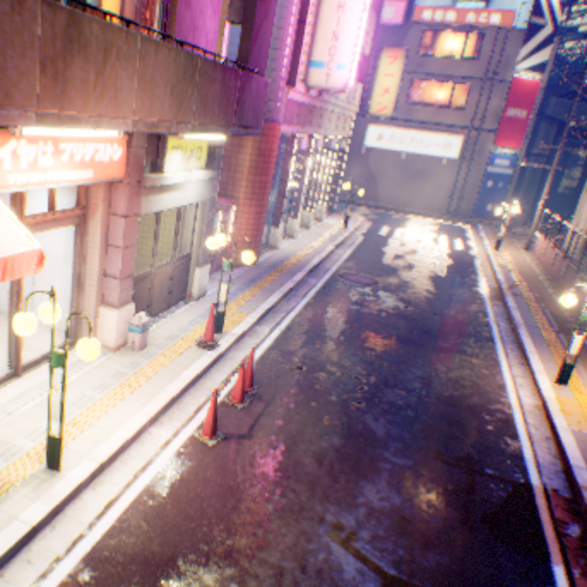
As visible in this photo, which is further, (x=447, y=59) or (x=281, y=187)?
(x=447, y=59)

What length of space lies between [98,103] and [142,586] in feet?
18.1

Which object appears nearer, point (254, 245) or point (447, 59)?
point (254, 245)

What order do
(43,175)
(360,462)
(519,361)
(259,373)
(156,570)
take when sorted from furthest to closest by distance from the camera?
(519,361) → (259,373) → (360,462) → (43,175) → (156,570)

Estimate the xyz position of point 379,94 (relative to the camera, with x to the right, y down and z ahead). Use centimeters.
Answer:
(416, -1026, 2989)

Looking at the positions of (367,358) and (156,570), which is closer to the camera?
(156,570)

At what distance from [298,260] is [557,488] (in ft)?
40.0

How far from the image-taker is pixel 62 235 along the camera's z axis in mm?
10030

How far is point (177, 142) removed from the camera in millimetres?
10758

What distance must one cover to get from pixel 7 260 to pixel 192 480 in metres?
3.83

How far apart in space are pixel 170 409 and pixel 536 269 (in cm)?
2118

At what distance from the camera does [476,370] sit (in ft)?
44.5

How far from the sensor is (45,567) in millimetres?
5396

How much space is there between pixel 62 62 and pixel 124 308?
17.6 ft

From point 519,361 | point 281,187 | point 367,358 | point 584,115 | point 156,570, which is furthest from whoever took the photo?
point 584,115

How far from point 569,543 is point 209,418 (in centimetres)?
509

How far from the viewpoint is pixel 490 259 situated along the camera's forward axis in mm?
26715

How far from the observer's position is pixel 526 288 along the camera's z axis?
72.1ft

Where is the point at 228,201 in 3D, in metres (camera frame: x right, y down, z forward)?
(-2.10, -2.87, 17.02)

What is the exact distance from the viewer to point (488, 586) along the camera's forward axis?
22.5ft

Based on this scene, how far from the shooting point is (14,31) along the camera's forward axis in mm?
4813

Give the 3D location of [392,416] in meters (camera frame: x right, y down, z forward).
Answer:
(1.72, 2.26, 10.47)

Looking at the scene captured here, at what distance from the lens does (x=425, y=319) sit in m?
16.7
